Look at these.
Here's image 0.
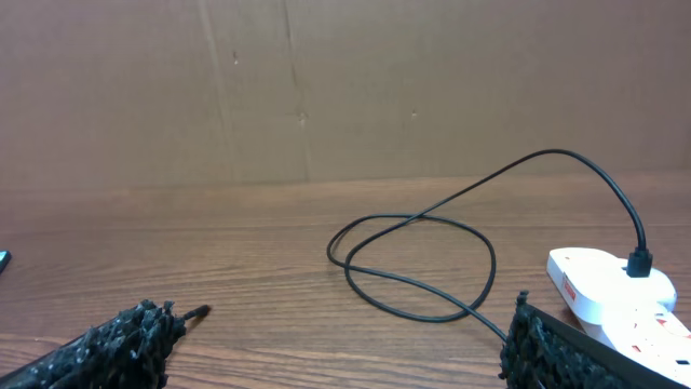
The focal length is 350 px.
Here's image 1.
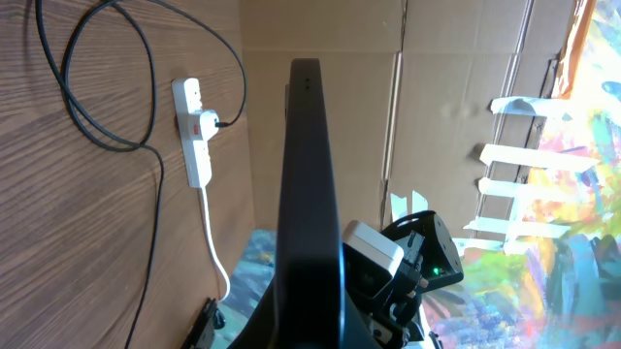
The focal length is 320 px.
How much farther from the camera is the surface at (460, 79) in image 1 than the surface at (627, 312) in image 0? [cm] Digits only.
60.1

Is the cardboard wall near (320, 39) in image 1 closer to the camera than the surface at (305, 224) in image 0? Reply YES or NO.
NO.

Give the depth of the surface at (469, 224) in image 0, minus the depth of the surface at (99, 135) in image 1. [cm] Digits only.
9.2

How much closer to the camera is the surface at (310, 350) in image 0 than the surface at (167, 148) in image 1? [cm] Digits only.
22.1

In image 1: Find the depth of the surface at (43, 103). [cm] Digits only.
31.0

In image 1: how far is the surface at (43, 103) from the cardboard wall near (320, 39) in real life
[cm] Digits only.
69.8

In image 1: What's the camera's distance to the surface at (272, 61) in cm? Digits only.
90.5

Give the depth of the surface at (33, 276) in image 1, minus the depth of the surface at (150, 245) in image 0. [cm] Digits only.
-19.6

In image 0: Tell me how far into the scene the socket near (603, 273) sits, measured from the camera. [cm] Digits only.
29.4

